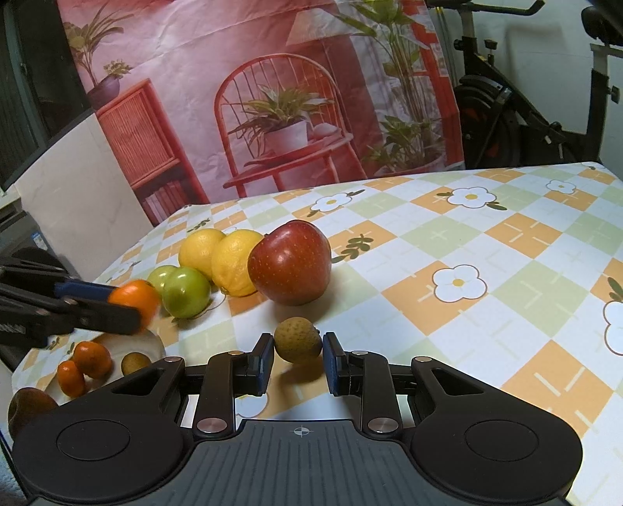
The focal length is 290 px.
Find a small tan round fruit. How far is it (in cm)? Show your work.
Position in the image: (297, 338)
Opposite edges: (288, 318), (305, 362)
Apparent size = √((305 − 288)² + (362 − 318)²) = 47 px
Real size ≈ 2.5 cm
Depth = focal length × real size ÷ apparent size = 290 × 2.5 ÷ 47 = 15.4 cm
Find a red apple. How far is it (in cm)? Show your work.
Position in the image: (288, 266)
Opposite edges: (258, 290), (327, 241)
Apparent size = √((327 − 258)² + (290 − 241)²) = 85 px
Real size ≈ 6.1 cm
Depth = focal length × real size ÷ apparent size = 290 × 6.1 ÷ 85 = 20.8 cm
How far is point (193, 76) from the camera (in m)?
0.681
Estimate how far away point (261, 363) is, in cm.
10.8
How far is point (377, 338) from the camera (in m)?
0.172
